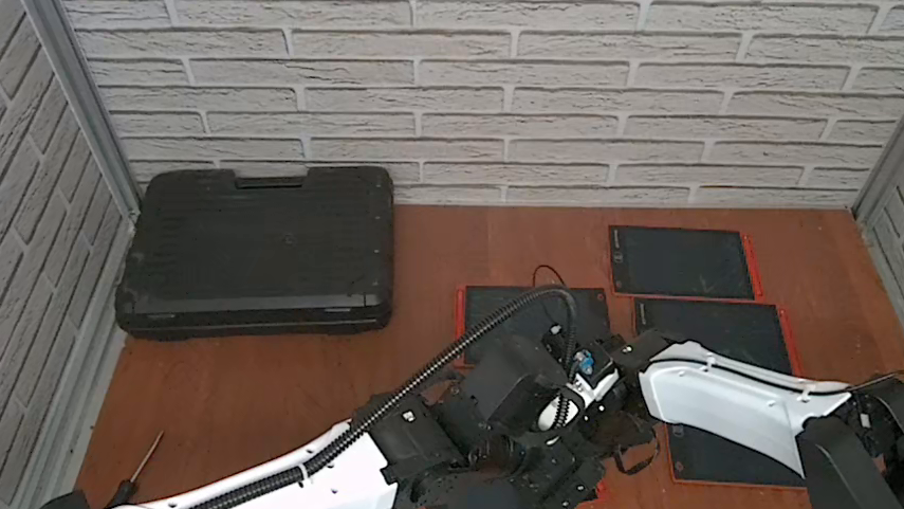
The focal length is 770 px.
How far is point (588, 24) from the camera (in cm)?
102.6
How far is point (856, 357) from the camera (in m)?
1.06
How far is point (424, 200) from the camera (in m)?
1.26
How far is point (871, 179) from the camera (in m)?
1.21
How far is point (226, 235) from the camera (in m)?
1.11
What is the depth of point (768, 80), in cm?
109.6
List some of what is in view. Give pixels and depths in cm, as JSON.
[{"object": "red tablet", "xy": [543, 339], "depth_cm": 81.4}, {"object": "red tablet", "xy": [684, 261], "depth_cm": 116.1}, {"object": "black plastic tool case", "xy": [209, 252], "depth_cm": 106.9}]
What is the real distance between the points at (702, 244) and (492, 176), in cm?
34.7
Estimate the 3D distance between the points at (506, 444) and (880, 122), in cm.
87.0
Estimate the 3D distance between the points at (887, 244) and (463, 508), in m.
0.82
